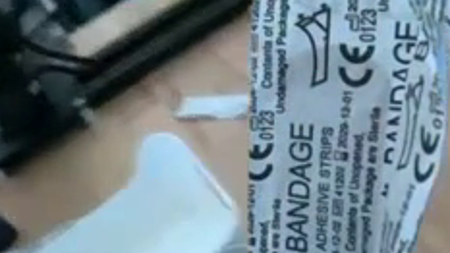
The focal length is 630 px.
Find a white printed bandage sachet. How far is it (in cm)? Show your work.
Position in the image: (348, 72)
Endpoints: (250, 187), (430, 189)
Apparent size = sqrt((430 - 250)^2 + (189 - 187)^2) = 180 px
True size ≈ 2.9 cm
Depth = focal length * true size / apparent size = 630 * 2.9 / 180 = 10.2 cm
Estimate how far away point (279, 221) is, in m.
0.103
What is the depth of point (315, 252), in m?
0.104
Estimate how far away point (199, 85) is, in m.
0.622
